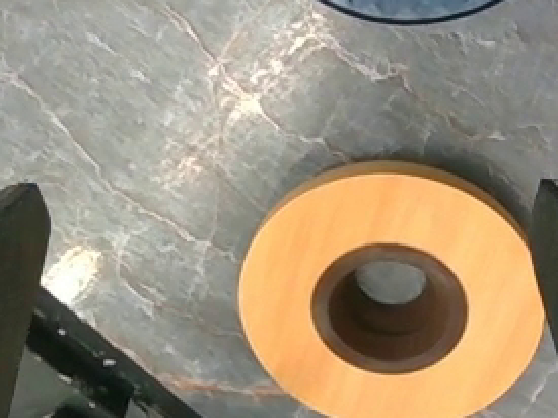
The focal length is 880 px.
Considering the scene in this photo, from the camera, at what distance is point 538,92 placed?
325 mm

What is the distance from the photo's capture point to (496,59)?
322 mm

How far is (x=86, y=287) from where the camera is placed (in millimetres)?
402

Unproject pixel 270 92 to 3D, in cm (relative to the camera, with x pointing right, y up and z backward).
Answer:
(-0.3, 4.6, -34.1)

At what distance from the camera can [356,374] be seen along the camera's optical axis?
36.9cm

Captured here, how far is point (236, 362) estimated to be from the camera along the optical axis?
410mm

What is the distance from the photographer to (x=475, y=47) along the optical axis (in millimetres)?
320

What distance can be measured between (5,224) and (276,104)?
0.728ft

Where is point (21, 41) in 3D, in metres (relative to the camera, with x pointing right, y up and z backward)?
(-0.103, 0.067, -0.347)

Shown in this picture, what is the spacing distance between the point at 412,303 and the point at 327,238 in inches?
2.32

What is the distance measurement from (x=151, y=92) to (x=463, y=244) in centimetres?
13.6

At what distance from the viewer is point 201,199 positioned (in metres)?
0.370

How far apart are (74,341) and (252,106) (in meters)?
0.158

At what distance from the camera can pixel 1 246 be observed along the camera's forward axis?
0.421 feet

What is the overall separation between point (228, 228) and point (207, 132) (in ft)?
0.147

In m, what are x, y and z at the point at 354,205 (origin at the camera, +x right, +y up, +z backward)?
(0.029, 0.002, -0.332)

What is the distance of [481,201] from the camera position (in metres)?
0.325
